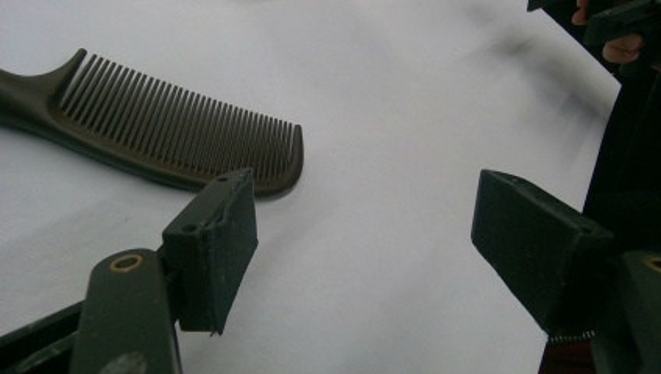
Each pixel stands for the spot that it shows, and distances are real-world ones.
Based on this photo, what's the distance between the point at (237,296) and the point at (431,246)? Reply in plain English.
Roughly 0.109 metres in a straight line.
The point at (123,17) is how far from the point at (178,136)? Reply in plain English.
Roughly 0.077 metres in a straight line.
What's the distance from my viewpoint to the point at (123,17)? Reply in plain English.
Depth: 0.172 metres.
depth from camera for the point at (237,296)
Reply in plain English.
Roughly 0.135 metres.
The point at (178,136) and the point at (304,47): which is further from the camera? Reply in plain English.
The point at (304,47) is further away.
